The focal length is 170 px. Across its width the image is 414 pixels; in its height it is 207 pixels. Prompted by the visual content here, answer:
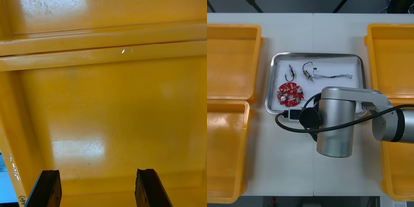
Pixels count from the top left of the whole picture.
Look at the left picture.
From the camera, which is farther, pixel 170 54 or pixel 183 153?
pixel 183 153

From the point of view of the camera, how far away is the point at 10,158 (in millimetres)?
232

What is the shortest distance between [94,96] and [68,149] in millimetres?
111

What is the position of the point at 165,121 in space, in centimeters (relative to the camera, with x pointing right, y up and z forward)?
(10.3, -3.0, 28.5)

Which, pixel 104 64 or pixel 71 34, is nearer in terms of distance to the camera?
pixel 71 34

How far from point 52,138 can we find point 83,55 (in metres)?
0.17

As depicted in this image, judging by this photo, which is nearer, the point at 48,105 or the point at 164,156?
the point at 48,105

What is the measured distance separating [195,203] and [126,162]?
14.9 cm

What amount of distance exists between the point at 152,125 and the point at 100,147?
0.316 feet

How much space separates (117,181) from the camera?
1.098ft

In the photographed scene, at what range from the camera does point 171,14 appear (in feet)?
0.72

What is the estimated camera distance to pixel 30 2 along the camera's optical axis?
0.21 metres

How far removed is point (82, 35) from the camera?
171mm

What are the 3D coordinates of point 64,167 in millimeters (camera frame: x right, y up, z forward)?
(-72, -119, 318)

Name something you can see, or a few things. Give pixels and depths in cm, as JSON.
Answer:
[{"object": "yellow bin", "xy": [112, 103], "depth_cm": 26.8}]

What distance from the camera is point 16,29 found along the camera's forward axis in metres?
0.22

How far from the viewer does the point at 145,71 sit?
0.817 feet

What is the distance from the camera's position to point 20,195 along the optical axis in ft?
0.84
